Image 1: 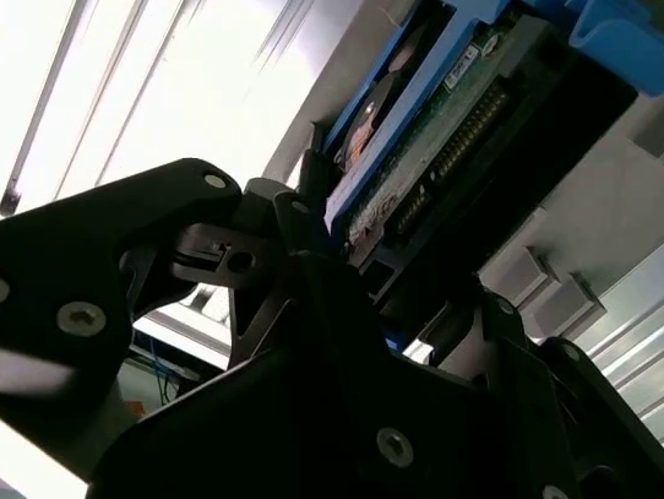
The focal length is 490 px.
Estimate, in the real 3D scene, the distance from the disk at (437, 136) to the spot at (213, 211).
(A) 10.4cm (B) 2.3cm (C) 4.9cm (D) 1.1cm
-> C
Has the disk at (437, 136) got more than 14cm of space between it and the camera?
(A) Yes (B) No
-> B
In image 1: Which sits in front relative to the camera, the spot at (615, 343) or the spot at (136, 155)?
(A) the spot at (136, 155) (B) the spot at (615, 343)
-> A
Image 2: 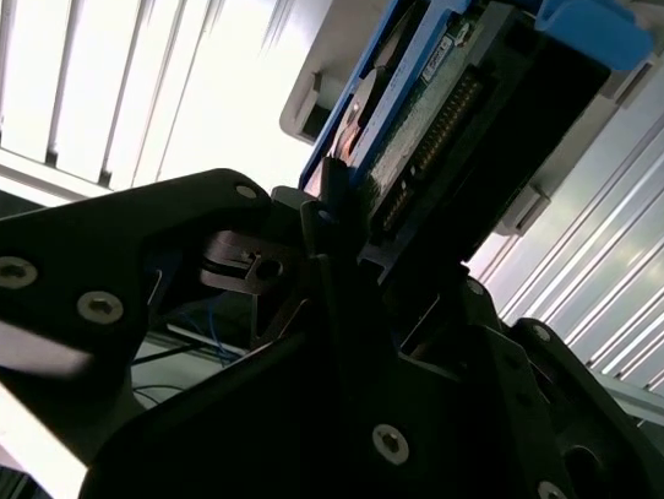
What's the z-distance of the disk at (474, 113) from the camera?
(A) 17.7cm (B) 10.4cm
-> B
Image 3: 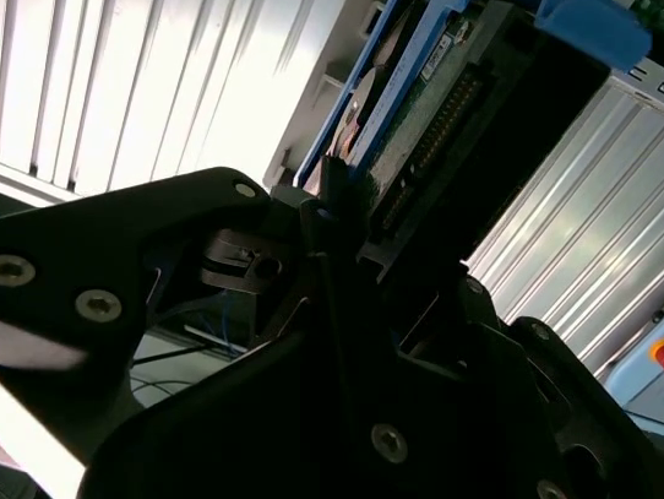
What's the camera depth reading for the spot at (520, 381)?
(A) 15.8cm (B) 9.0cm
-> B
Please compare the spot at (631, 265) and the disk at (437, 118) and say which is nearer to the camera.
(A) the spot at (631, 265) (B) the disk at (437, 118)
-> B
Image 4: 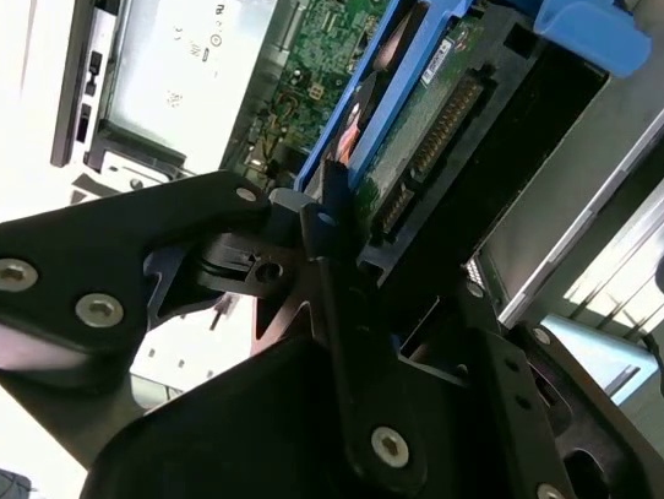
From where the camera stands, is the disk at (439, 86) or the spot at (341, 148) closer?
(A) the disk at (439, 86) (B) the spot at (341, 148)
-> A
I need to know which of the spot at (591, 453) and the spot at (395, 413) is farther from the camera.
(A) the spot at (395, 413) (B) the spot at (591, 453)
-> B
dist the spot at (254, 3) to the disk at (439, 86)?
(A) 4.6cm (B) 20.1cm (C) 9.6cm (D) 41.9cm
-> B
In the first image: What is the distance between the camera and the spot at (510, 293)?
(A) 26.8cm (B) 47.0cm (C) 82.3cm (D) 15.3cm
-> A
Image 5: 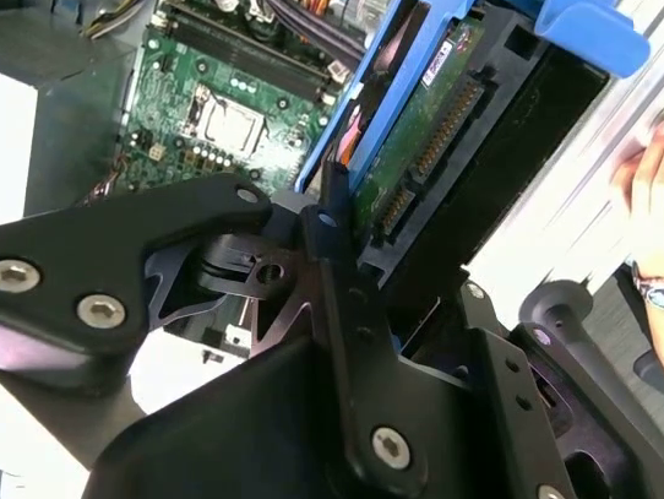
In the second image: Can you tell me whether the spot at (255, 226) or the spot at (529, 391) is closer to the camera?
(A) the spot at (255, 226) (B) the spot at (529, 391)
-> B
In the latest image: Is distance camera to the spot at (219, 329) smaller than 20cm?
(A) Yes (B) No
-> B
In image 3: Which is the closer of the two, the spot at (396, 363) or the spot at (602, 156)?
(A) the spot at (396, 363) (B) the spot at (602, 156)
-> A
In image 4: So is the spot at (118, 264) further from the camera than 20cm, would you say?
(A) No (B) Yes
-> A
